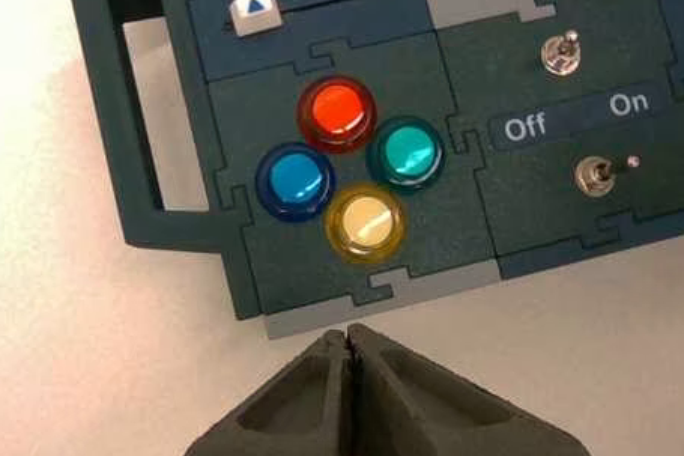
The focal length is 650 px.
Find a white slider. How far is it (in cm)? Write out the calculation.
Location: (253, 14)
Edges: (231, 19), (279, 6)
Size in the image = sqrt((279 - 231)**2 + (19 - 6)**2) = 50 px
Actual size ~ 2.0 cm
Depth = focal length * actual size / size in the image = 650 * 2.0 / 50 = 26.0 cm
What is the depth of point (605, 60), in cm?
27.7
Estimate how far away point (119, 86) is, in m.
0.27
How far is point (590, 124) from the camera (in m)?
0.27
